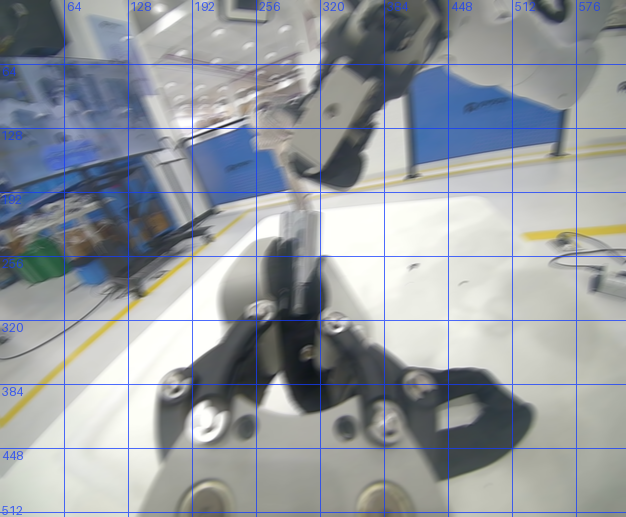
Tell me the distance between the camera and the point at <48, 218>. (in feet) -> 6.8
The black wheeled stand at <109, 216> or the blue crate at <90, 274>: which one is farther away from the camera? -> blue crate
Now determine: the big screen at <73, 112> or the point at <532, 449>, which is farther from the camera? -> big screen at <73, 112>
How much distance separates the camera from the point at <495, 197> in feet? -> 6.0
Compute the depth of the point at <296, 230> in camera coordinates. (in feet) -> 0.4
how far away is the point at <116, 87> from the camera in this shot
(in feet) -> 6.2
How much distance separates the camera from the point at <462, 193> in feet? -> 6.7
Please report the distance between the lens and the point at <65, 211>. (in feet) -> 6.9
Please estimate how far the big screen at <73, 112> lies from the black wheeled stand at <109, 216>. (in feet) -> 2.7
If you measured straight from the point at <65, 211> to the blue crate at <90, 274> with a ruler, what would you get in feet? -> 2.2
